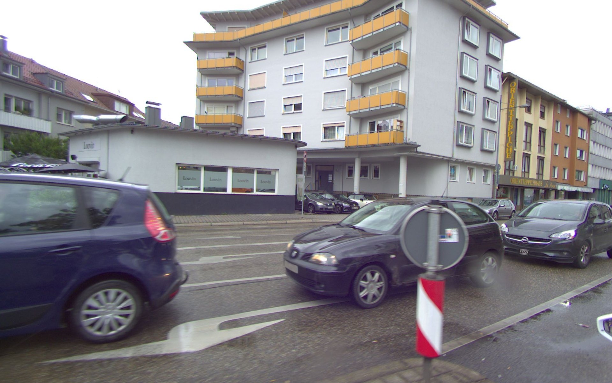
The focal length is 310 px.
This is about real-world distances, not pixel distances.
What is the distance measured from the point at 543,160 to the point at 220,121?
38071mm

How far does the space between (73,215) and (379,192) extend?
28495mm

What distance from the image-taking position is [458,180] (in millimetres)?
27360

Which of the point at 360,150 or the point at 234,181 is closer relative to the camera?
the point at 234,181

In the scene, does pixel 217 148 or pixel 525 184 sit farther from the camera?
pixel 525 184

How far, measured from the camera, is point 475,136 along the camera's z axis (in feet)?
91.9

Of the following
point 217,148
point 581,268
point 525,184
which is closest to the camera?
point 581,268

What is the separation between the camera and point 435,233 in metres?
2.16

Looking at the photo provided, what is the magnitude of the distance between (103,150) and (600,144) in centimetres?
6827

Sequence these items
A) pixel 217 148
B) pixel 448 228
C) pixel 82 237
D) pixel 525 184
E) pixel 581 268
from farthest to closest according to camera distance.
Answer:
pixel 525 184 → pixel 217 148 → pixel 581 268 → pixel 82 237 → pixel 448 228

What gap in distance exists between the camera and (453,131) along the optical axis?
2598cm

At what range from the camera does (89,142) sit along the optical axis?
17556mm

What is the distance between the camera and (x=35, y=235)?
285cm

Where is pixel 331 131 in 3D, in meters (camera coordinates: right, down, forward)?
(2.12, -5.42, 28.64)

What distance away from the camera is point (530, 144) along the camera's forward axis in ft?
117

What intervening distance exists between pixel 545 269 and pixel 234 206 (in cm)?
1398

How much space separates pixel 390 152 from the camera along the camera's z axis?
79.3ft

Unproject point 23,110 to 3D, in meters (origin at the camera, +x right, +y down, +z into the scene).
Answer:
(-25.25, -7.11, 27.79)

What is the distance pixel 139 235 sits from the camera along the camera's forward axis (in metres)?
3.20

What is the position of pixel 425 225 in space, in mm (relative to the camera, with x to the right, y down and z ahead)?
(786, 207, 2109)

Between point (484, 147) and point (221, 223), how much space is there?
84.8 feet

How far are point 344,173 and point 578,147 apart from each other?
37.3 meters

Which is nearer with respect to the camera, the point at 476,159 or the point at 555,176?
the point at 476,159
